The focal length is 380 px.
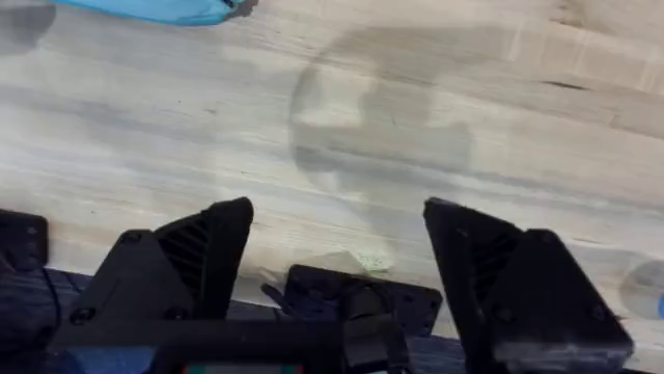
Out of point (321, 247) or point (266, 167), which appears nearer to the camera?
point (266, 167)

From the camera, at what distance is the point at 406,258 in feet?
1.558

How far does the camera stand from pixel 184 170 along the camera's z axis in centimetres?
43.8

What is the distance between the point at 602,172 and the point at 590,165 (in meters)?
0.018

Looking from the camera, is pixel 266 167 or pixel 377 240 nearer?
pixel 266 167

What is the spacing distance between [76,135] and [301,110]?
0.835 ft

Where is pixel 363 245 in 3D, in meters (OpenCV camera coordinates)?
(0.034, 0.079, 0.470)

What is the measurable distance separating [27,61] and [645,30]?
0.650 meters

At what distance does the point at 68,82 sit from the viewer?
407mm

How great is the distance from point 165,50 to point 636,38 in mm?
494

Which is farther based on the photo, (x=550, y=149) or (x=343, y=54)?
(x=550, y=149)

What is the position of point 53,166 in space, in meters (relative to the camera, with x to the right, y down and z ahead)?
(-0.325, -0.017, 0.435)

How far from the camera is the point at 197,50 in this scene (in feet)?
1.306

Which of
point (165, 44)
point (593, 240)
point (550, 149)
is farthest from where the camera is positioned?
point (593, 240)

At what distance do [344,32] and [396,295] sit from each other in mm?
317

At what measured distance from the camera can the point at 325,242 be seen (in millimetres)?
468

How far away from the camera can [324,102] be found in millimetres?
416

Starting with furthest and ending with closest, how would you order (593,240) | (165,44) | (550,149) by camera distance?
(593,240) → (550,149) → (165,44)

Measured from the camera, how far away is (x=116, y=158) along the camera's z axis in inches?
17.04

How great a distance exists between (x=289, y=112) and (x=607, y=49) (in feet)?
1.129

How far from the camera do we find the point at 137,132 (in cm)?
42.4

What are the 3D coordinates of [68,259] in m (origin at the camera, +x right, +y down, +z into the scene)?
(-0.332, 0.096, 0.471)

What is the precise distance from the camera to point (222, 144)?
429 mm
